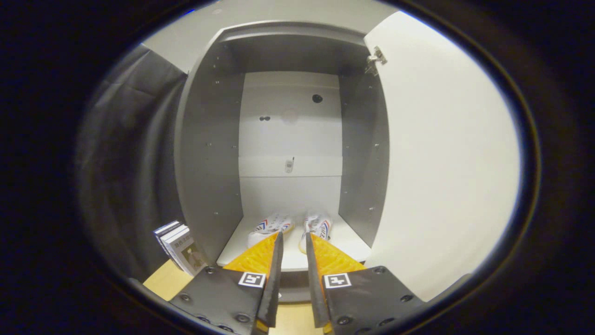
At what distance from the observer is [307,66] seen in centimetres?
40.7

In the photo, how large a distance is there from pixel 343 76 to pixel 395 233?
555 millimetres

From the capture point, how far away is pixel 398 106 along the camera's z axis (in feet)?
0.637

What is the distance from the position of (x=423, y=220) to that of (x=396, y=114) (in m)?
0.196

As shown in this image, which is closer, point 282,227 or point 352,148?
point 282,227

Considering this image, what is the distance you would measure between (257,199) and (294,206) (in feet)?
0.434

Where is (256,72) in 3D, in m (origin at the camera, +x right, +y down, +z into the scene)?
(-0.170, -0.438, 0.434)

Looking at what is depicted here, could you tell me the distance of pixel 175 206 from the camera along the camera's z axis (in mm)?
611

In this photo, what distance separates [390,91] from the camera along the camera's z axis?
201 millimetres

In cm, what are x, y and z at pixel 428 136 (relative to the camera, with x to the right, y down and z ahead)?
(16.8, -5.6, 14.3)

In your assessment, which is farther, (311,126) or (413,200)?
(311,126)

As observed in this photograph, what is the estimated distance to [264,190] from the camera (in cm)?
49.4

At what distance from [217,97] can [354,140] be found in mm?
377

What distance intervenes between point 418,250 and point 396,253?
0.056 metres

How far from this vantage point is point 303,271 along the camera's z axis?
249 millimetres

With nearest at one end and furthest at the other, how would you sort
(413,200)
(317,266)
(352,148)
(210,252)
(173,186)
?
(317,266) → (413,200) → (210,252) → (352,148) → (173,186)

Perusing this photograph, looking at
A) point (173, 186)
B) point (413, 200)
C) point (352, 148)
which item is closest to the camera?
point (413, 200)

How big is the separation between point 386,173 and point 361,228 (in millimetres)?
183

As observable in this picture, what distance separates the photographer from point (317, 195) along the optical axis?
51.6 centimetres

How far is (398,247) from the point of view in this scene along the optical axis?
18.9cm

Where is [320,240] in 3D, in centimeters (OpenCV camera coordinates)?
(1.7, 7.1, 12.7)

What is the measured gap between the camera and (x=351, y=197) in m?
0.428
